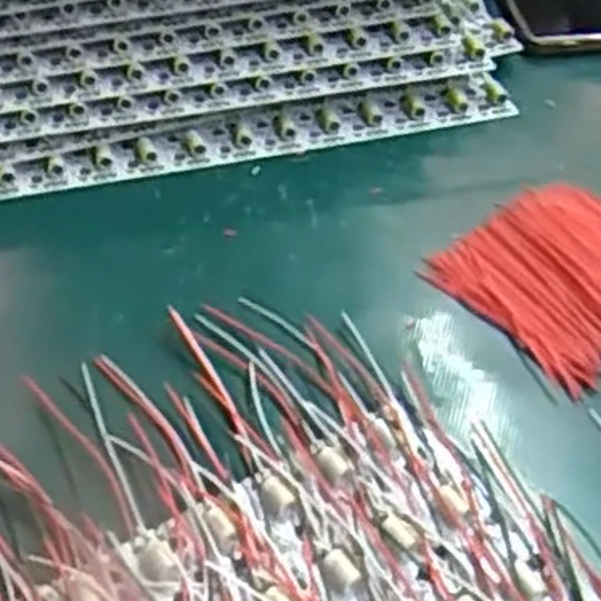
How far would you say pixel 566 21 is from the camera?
563 millimetres

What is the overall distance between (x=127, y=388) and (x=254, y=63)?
0.197 metres

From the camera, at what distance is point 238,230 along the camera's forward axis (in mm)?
460

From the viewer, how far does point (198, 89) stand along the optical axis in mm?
503

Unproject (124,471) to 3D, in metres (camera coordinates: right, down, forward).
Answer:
(-0.061, 0.059, 0.362)

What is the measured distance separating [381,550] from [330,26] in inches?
11.41

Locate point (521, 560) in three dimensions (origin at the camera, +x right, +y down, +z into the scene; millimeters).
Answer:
(69, 81, 330)

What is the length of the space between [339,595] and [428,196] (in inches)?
8.31

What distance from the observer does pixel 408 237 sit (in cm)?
45.5

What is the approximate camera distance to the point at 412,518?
1.112ft

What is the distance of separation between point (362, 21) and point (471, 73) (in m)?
0.061

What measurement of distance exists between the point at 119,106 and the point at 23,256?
0.090m

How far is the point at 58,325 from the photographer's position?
1.389ft

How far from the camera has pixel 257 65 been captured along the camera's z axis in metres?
0.507

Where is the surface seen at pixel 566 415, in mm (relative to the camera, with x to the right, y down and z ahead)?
(97, 42, 383)

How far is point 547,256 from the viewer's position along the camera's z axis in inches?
16.62

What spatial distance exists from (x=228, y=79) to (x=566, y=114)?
0.569 ft

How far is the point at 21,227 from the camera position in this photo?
1.559 ft
